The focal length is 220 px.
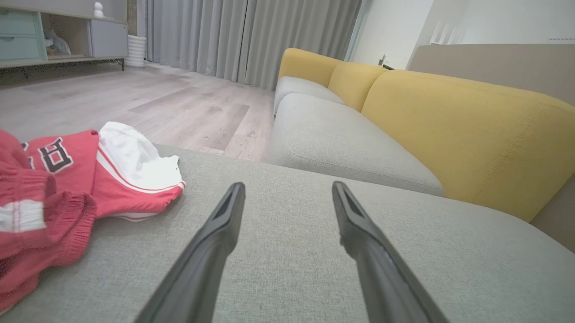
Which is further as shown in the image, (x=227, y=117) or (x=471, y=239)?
(x=227, y=117)

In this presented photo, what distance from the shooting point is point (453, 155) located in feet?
2.515

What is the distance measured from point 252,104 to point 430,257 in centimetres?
234.2

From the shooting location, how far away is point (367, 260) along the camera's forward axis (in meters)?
0.070

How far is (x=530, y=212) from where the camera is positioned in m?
0.691

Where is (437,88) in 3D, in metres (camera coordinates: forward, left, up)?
(0.938, -0.652, 0.360)

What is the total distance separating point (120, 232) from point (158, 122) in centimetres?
141.0

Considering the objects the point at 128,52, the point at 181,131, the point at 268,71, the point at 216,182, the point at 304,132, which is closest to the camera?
the point at 216,182

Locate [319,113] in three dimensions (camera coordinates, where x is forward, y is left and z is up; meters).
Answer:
(1.036, -0.151, 0.273)

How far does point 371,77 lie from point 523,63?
2.800 ft

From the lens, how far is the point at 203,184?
32.4 cm

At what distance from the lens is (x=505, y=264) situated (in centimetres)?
31.7

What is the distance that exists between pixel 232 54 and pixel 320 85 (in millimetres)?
1694

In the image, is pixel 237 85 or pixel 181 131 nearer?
pixel 181 131

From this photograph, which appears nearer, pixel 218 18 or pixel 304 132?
pixel 304 132

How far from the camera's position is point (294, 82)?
2.142 metres

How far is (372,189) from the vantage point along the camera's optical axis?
1.471 feet

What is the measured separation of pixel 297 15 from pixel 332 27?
0.532 m

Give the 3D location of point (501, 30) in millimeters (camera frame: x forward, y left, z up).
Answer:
(1247, -1293, 855)

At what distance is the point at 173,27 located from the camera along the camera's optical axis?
305.8 cm

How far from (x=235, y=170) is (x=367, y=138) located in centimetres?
62.4

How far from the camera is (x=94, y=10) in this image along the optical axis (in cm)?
205.6

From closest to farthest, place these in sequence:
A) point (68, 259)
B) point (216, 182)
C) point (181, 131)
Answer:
point (68, 259) < point (216, 182) < point (181, 131)
